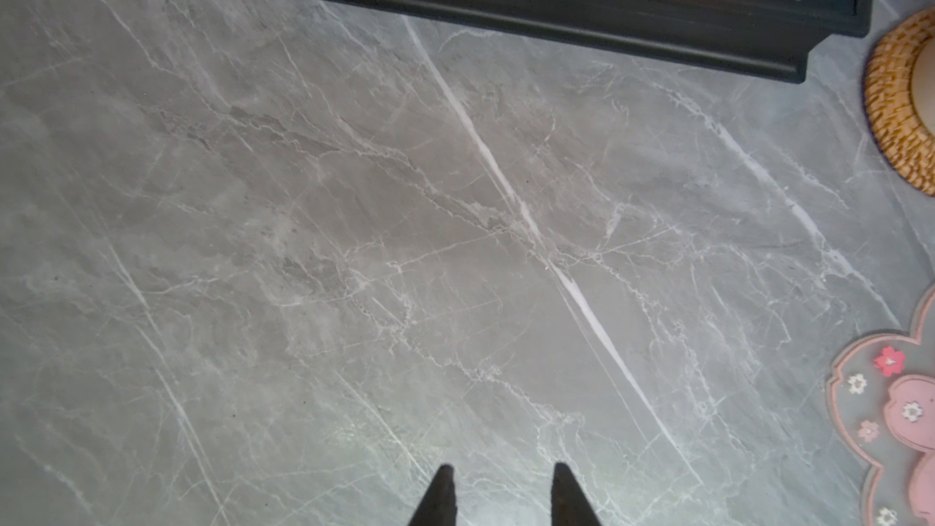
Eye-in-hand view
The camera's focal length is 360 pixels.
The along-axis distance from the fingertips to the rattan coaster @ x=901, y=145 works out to 14.4cm.
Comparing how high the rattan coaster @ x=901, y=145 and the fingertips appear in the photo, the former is higher.
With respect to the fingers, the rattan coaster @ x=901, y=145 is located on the right.
